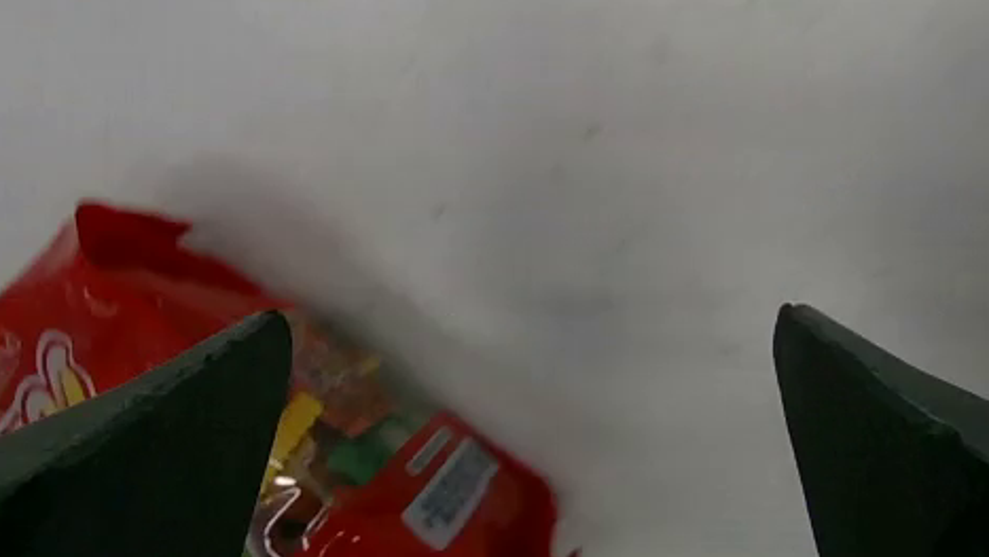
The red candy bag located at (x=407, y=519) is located 3.7 inches from the end effector's fingertips.
